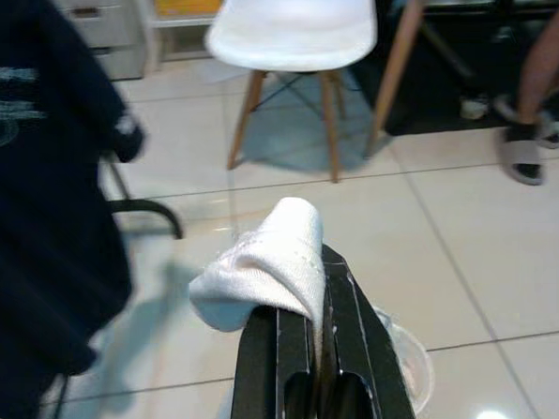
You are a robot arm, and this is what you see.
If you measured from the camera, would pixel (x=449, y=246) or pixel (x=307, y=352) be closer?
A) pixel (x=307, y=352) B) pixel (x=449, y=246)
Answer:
A)
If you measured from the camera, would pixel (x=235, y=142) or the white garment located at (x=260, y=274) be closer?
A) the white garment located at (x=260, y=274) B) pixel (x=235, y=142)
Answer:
A)
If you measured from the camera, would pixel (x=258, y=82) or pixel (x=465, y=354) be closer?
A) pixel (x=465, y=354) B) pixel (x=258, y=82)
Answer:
A)
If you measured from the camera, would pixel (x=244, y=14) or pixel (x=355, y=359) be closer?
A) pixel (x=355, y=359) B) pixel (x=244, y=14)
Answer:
A)
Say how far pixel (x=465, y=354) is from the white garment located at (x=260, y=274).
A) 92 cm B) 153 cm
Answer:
A)
